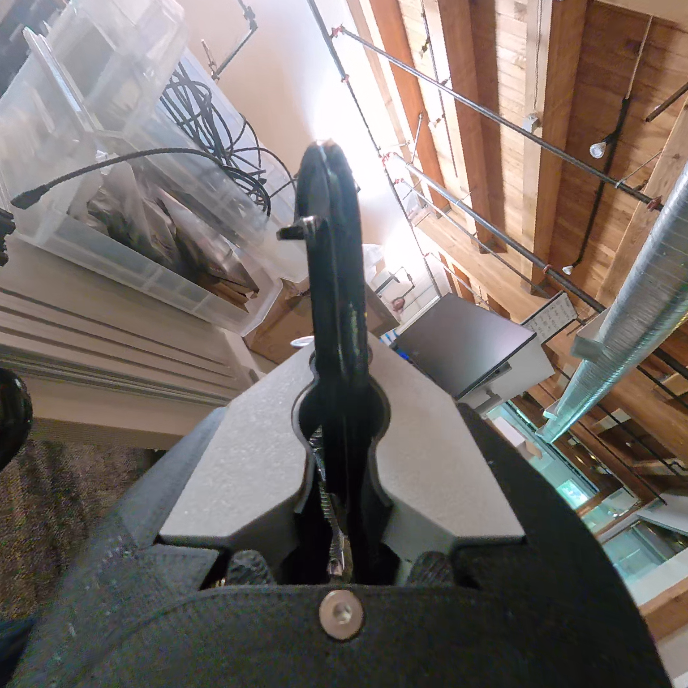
Question: How far away does the point at (506, 135) sit from the point where this was shot in m? Answer in a sentence.
Answer: I'd estimate 4.37 meters.

Question: How far away does the point at (63, 236) sit from the point where this was shot in m? Answer in a sentence.
Answer: I'd estimate 0.46 meters.

Question: How far away does the point at (358, 490) sit from the point where this was shot in m? Answer in a sentence.
Answer: I'd estimate 0.11 meters.

Question: How far away does the point at (623, 229) sit from the point where this was shot in m? Answer in a sentence.
Answer: I'd estimate 3.84 meters.

Question: How far away does the point at (548, 235) sit from the point where this was shot in m? Answer in a sentence.
Answer: I'd estimate 4.94 meters.

